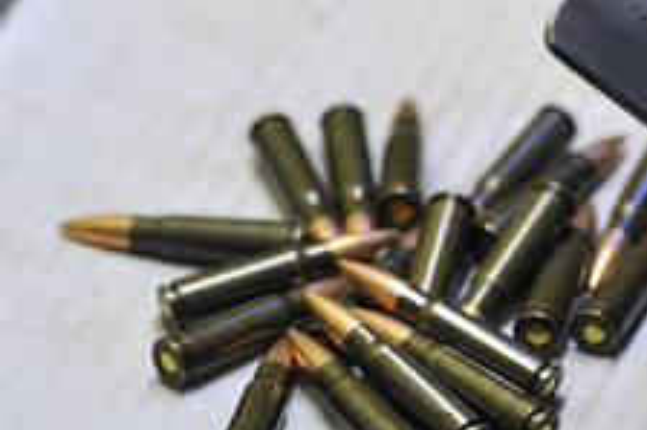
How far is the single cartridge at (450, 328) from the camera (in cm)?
81.3
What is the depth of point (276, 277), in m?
0.83
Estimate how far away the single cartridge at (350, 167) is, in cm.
85.7
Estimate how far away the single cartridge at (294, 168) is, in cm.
85.7
